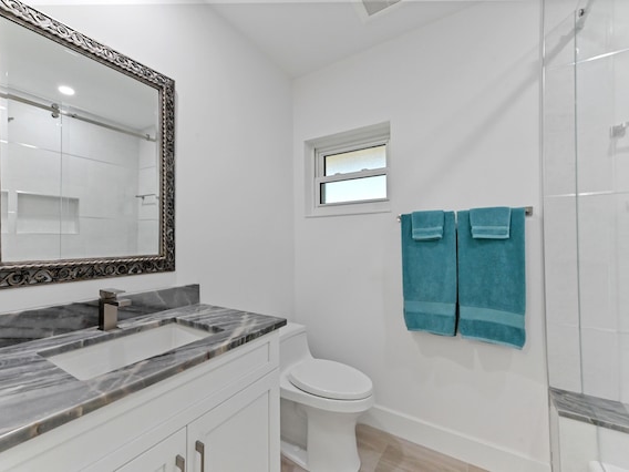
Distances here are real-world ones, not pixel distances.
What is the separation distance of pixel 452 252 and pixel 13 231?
186 cm

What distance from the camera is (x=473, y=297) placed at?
5.08 feet

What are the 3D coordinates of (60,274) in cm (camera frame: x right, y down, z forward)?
(-88, 13, 96)

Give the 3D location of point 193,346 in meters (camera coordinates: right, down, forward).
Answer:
(-0.37, 0.33, 0.86)

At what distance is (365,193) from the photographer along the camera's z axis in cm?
205

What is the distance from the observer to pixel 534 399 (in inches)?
57.1

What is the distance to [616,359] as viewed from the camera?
1211mm

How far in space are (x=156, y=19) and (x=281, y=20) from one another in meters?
0.70

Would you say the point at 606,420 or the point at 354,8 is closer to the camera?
the point at 606,420

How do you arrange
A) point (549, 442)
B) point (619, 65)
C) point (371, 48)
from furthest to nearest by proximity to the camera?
point (371, 48) → point (549, 442) → point (619, 65)

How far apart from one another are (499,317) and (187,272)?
1.56 m

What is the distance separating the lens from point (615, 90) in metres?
1.20

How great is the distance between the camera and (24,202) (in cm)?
90

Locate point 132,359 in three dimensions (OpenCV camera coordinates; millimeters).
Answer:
(-676, 456, 1040)

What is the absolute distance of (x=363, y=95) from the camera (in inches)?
75.9

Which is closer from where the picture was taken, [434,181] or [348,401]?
[348,401]

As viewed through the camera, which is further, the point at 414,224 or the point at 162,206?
the point at 414,224

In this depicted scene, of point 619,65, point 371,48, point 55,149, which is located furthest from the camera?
point 371,48

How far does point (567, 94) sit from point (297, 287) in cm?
183

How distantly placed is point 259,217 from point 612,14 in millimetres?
1844

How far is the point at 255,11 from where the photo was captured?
1.58 m

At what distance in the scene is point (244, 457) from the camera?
0.96 m

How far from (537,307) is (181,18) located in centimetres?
224
